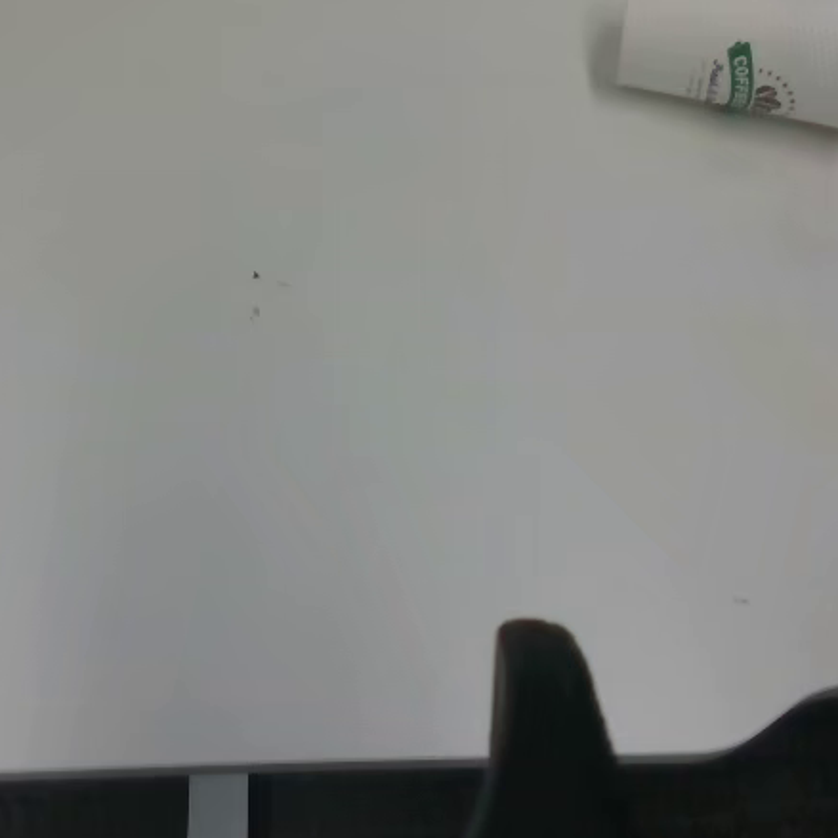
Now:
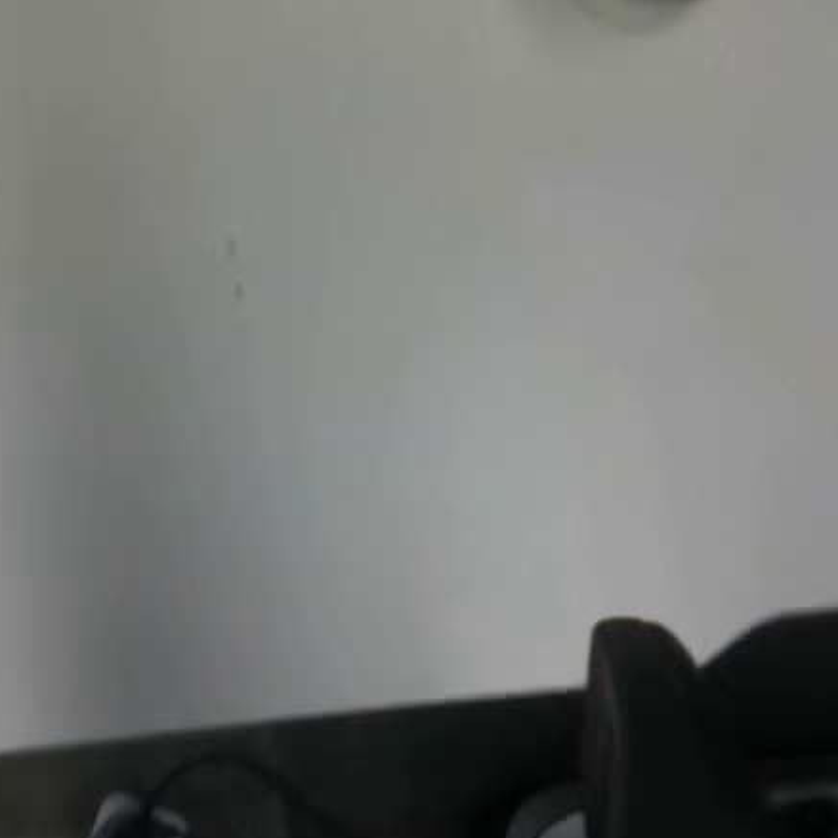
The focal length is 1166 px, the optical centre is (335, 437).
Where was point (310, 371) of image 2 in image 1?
[326, 390]
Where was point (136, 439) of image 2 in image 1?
[136, 438]
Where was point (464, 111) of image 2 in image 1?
[498, 185]
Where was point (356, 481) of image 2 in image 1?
[362, 498]
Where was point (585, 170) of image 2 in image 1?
[613, 240]
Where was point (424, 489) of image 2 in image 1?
[436, 512]
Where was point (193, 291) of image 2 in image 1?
[218, 310]
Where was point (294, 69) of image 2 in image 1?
[341, 142]
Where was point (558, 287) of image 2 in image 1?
[585, 335]
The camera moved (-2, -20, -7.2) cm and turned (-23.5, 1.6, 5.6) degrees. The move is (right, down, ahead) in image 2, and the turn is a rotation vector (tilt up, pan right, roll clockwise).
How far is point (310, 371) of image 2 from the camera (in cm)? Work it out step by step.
Match in image 1: (326, 390)
Lens distortion: small
With the camera's turn undone = (326, 390) rotated by (23.5, -1.6, -5.6) degrees = (260, -123)
Disparity in y = -123 - 371 = -494 px
Pixels from centre = -123 - 437 = -560 px
Depth = (focal length · move down - pixels from centre · move ahead) / disparity = (1166 · (-20) - (-560) · (-7.2)) / (-494) = (-23320 - 4032) / (-494) = -27352 / (-494) = 55.4 cm
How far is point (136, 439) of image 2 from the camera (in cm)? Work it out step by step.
Match in image 1: (136, 438)
Lens distortion: small
With the camera's turn undone = (136, 438) rotated by (23.5, -1.6, -5.6) degrees = (59, -45)
Disparity in y = -45 - 439 = -484 px
Pixels from centre = -45 - 437 = -482 px
Depth = (focal length · move down - pixels from centre · move ahead) / disparity = (1166 · (-20) - (-482) · (-7.2)) / (-484) = (-23320 - 3470.4) / (-484) = -26790.4 / (-484) = 55.4 cm
